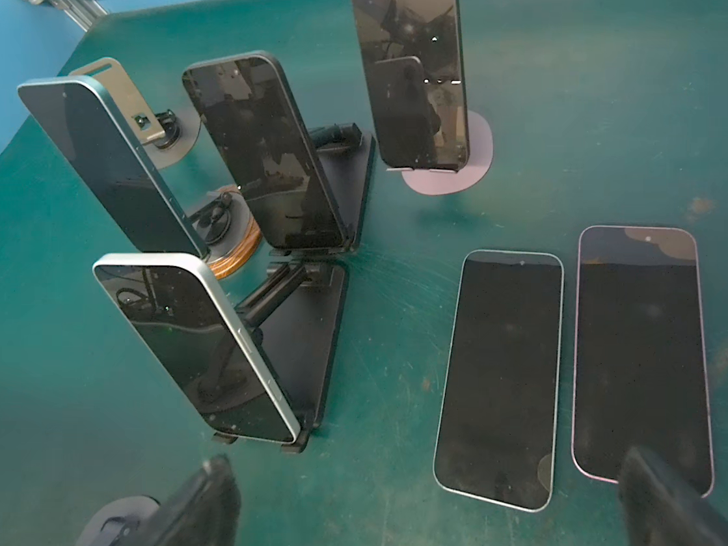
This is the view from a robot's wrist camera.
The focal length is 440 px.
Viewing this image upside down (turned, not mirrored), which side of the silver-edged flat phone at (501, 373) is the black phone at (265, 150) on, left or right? Right
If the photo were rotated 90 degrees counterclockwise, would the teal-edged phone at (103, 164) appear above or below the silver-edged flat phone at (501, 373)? Below
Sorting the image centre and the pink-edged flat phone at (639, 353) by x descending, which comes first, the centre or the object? The object
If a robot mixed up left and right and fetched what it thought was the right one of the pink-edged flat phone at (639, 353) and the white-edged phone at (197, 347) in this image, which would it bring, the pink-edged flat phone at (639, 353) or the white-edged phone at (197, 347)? The white-edged phone
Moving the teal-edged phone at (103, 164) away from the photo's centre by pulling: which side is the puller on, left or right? Left
